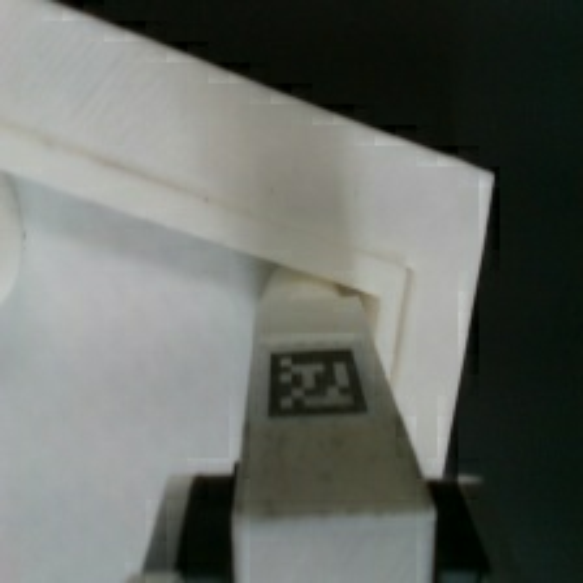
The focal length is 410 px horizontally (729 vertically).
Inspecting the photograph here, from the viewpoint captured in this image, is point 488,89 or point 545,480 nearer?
point 488,89

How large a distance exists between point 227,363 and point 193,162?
5.2cm

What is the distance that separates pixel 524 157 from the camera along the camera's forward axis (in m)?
0.15

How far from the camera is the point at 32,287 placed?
14.9 centimetres

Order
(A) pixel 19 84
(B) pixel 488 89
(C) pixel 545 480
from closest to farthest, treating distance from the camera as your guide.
(A) pixel 19 84 < (B) pixel 488 89 < (C) pixel 545 480

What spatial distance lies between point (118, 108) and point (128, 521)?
96 millimetres

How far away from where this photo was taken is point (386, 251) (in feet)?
0.41

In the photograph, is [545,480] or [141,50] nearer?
[141,50]

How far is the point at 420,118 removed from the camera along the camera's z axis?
147 millimetres

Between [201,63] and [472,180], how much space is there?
8.2 centimetres

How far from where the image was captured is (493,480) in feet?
0.56

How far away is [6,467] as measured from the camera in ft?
0.52

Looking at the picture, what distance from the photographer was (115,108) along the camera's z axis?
0.12m

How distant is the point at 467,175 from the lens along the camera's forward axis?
0.12 meters

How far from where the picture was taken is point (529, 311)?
0.527 ft

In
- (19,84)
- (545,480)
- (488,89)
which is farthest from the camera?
(545,480)

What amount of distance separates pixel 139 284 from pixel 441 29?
118mm

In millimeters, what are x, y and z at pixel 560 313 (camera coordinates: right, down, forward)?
(104, 6, 162)

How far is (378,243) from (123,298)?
0.09 m

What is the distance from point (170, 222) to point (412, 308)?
0.07m

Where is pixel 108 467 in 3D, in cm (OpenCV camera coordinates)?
(-7.3, 3.9, 16.1)

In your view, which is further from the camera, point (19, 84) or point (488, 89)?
point (488, 89)

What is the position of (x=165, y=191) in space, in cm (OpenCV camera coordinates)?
(-3.8, -1.6, 11.9)
